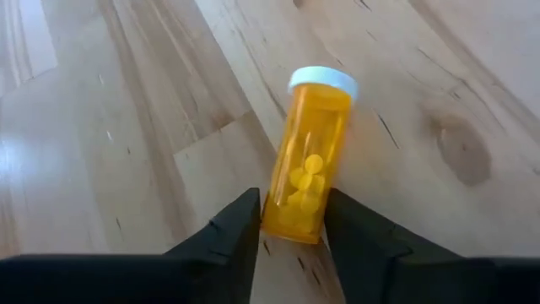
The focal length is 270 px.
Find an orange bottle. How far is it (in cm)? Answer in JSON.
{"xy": [305, 160], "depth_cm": 9.7}
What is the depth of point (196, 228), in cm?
12.0
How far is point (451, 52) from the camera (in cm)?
11.8
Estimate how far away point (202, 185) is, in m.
0.124
